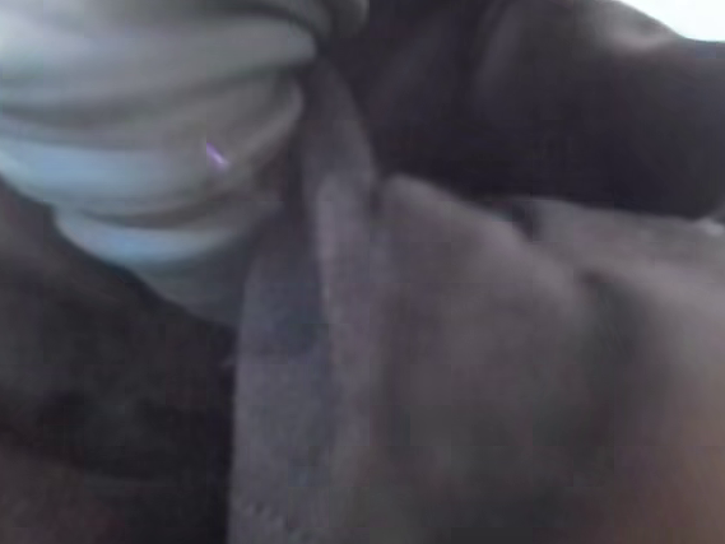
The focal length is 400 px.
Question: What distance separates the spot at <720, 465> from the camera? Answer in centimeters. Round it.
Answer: roughly 3 centimeters

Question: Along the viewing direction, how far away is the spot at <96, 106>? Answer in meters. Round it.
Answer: roughly 0.04 meters

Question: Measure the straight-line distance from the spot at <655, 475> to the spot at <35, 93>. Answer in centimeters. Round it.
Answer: roughly 7 centimeters

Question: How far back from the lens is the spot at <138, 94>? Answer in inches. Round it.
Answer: roughly 2 inches

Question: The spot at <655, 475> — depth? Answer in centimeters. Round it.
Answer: roughly 3 centimeters

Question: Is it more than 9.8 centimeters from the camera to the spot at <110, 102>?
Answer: no

